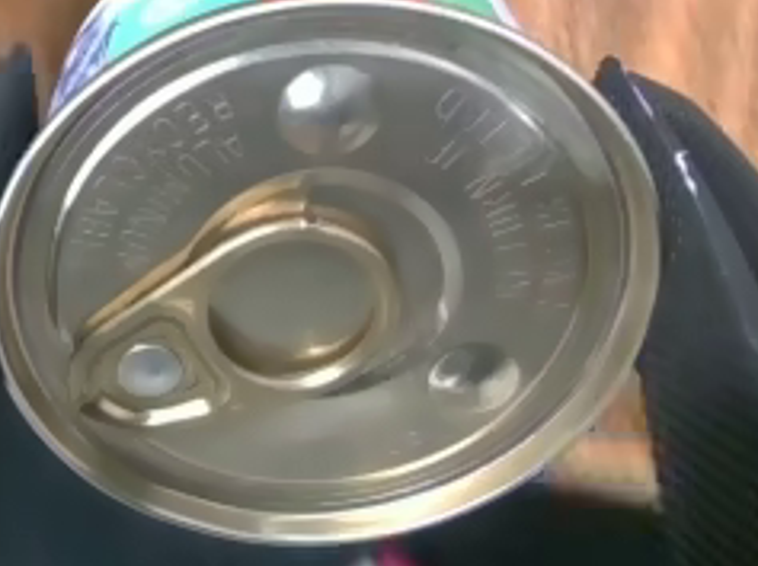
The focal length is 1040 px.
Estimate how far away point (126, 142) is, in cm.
10.1
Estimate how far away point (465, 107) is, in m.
0.10
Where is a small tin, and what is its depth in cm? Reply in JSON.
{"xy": [324, 222], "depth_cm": 10.6}
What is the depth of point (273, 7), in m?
0.10
